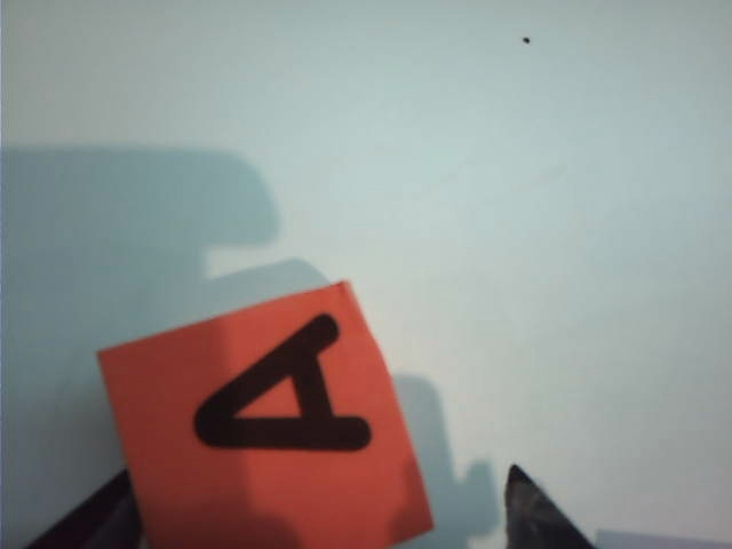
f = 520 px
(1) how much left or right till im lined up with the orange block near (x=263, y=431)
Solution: 1 centimetre left or so.
